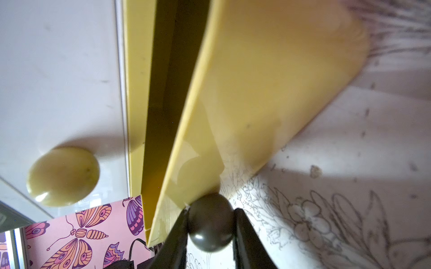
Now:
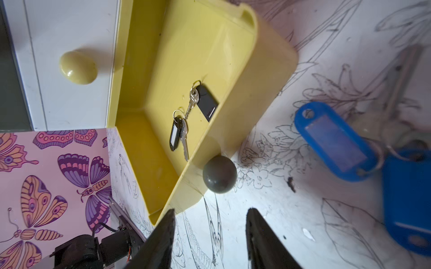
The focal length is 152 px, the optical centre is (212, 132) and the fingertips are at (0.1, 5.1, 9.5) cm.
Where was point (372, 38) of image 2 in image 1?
out of view
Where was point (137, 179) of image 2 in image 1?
out of view
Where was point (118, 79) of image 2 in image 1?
[139, 157]
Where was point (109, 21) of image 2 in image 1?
[108, 92]
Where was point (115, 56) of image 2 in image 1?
[129, 134]
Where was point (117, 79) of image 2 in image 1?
[137, 158]
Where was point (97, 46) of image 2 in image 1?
[94, 131]
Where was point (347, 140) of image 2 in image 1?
out of view
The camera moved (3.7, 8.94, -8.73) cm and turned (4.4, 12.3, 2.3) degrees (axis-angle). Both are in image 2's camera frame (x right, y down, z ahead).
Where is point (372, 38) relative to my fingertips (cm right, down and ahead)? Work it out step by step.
Match in image 1: out of view, so can't triangulate
Depth ≈ 8.1 cm
Right of the camera ≈ 8.7 cm
Down from the camera ≈ -4.7 cm
From the fingertips = (right, down, depth) − fingertips = (8.7, -4.7, 8.1) − (0.1, 5.1, 9.5) = (8.6, -9.8, -1.4) cm
Between the fingers? no
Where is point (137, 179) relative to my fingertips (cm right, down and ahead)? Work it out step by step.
Match in image 1: out of view, so can't triangulate
Depth ≈ 19.2 cm
Right of the camera ≈ -9.5 cm
Down from the camera ≈ 5.6 cm
From the fingertips = (right, down, depth) − fingertips = (-9.5, 5.6, 19.2) − (0.1, 5.1, 9.5) = (-9.6, 0.5, 9.7) cm
Between the fingers? no
